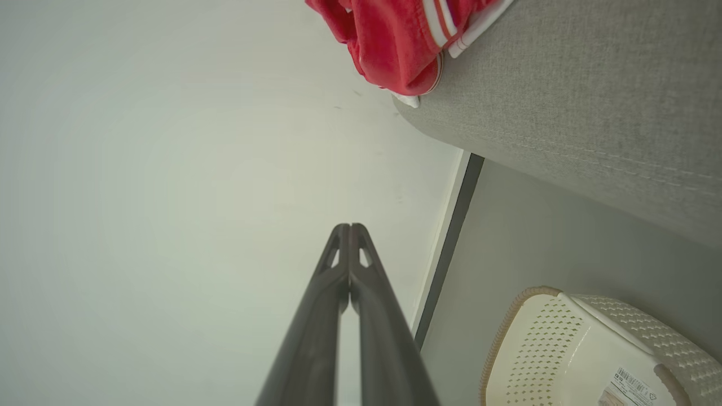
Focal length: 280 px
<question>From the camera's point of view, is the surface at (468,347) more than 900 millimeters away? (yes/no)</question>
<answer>No</answer>
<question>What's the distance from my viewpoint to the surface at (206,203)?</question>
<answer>605 millimeters</answer>
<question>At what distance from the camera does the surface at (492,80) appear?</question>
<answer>195 millimeters</answer>
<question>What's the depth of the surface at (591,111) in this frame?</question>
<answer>135 millimeters</answer>
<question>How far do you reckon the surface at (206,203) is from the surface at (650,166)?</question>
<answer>681 millimeters</answer>
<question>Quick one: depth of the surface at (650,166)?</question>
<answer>121 millimeters</answer>
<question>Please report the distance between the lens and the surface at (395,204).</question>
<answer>684 millimeters</answer>
